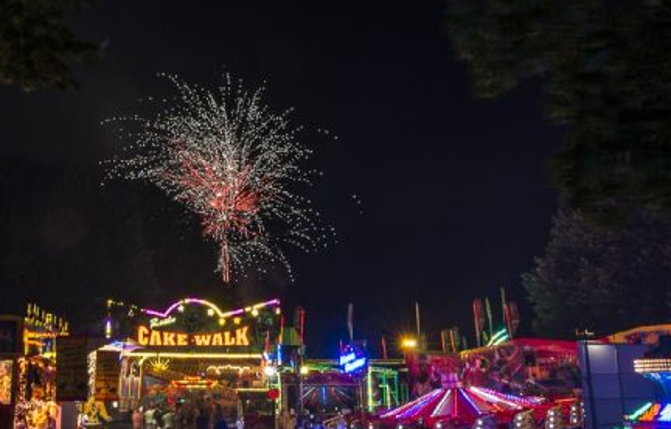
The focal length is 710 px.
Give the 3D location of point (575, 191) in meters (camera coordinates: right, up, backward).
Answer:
(1.68, 0.15, -4.88)

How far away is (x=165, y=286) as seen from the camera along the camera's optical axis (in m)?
58.3

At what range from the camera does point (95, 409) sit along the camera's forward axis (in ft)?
117

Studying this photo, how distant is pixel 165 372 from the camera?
42.3 metres

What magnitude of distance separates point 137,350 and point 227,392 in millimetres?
9032

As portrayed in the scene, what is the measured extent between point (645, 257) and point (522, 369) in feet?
25.9

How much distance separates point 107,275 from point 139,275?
303 cm

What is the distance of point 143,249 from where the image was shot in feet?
155

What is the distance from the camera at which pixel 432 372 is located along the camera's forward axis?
37.2 metres

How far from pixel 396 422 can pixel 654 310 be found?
50.6ft

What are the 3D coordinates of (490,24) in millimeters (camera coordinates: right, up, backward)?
(1077, 1312, -4963)

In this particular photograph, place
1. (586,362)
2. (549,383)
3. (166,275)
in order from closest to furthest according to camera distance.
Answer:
(586,362) → (549,383) → (166,275)

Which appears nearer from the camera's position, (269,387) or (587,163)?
(587,163)

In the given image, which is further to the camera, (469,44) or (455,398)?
(455,398)

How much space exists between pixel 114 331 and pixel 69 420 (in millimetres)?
8525

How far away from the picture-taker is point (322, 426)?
3997cm

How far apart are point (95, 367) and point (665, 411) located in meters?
20.3

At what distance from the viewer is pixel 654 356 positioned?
13.9 meters

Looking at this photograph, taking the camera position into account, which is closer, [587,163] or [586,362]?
[587,163]

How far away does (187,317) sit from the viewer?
4054cm

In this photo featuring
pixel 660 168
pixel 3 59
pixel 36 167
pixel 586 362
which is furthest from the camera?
pixel 36 167

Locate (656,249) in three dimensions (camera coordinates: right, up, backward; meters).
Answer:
(14.89, -1.63, -32.07)

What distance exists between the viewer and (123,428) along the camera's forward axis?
40.2m
